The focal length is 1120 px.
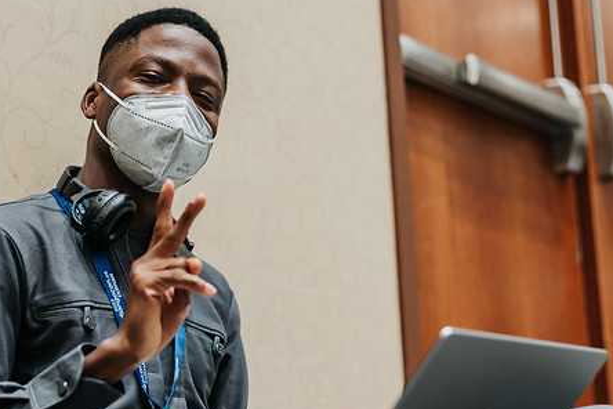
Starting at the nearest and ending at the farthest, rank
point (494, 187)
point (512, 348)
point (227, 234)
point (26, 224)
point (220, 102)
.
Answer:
point (512, 348)
point (26, 224)
point (220, 102)
point (227, 234)
point (494, 187)

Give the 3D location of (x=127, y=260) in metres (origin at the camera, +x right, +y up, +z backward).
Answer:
(-0.25, -0.08, -1.55)

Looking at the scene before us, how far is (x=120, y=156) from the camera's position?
5.14 feet

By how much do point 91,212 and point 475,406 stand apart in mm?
601

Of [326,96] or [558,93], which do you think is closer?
[326,96]

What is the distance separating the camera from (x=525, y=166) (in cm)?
291

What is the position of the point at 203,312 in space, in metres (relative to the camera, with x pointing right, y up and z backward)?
(-0.15, -0.16, -1.63)

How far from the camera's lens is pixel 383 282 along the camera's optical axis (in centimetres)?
234

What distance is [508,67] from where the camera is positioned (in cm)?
293

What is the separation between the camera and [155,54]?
1628 millimetres

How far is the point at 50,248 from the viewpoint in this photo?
4.71 ft

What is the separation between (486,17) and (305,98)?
823 millimetres

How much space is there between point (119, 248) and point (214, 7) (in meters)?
0.69

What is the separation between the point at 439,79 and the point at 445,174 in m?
0.22

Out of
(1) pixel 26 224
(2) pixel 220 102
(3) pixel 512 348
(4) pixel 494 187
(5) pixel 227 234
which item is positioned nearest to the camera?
(3) pixel 512 348

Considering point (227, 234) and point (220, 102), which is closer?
point (220, 102)

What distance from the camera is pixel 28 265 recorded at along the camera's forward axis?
1402 mm

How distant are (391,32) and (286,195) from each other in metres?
0.52

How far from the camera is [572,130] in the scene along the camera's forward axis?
297 cm

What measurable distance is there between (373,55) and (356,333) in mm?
610

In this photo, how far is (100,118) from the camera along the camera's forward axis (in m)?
1.61

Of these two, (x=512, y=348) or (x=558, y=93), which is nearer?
(x=512, y=348)

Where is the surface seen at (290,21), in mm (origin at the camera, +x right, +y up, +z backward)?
(-32, 365, -2256)
